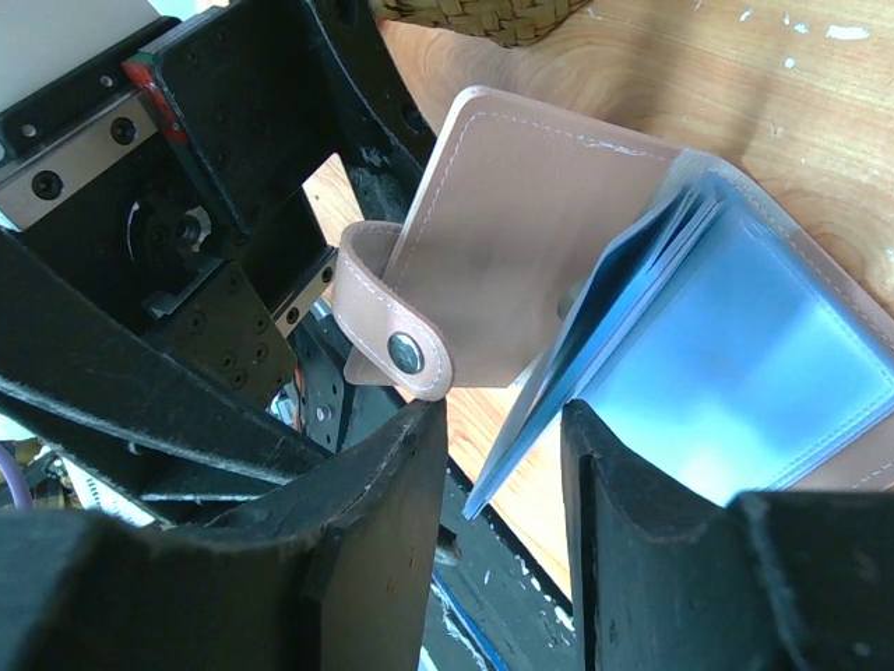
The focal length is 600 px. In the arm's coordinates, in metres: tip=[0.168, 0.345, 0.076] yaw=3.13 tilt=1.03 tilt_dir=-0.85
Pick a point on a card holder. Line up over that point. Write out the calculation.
Card holder: at (527, 238)
Going straight down, the gripper lands at: (534, 396)
Error right in the picture ≈ -0.004 m
Error up in the picture ≈ 0.041 m
Picture right, in the arm's axes = (cos(yaw), sin(yaw)) = (cos(3.13), sin(3.13)) = (-1.000, 0.012)
Picture up, in the arm's axes = (-sin(yaw), cos(yaw)) = (-0.012, -1.000)
Move = error right × picture right + error up × picture up = -0.004 × (-1.000, 0.012) + 0.041 × (-0.012, -1.000) = (0.004, -0.041) m
New position = tip + move = (0.168, 0.345) + (0.004, -0.041) = (0.172, 0.304) m
Distance to move = √(0.004² + (-0.041)²) = 0.041 m
Lined up before the move (within 0.02 m)? 0.041 ≥ 0.02, so no
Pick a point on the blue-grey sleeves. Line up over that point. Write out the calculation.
Blue-grey sleeves: at (736, 350)
Going straight down, the gripper lands at: (534, 396)
Error right in the picture ≈ 0.031 m
Error up in the picture ≈ 0.011 m
Picture right, in the arm's axes = (cos(yaw), sin(yaw)) = (cos(3.13), sin(3.13)) = (-1.000, 0.012)
Picture up, in the arm's axes = (-sin(yaw), cos(yaw)) = (-0.012, -1.000)
Move = error right × picture right + error up × picture up = 0.031 × (-1.000, 0.012) + 0.011 × (-0.012, -1.000) = (-0.031, -0.011) m
New position = tip + move = (0.168, 0.345) + (-0.031, -0.011) = (0.137, 0.334) m
Distance to move = √((-0.031)² + (-0.011)²) = 0.033 m
Lined up before the move (within 0.02 m)? 0.033 ≥ 0.02, so no
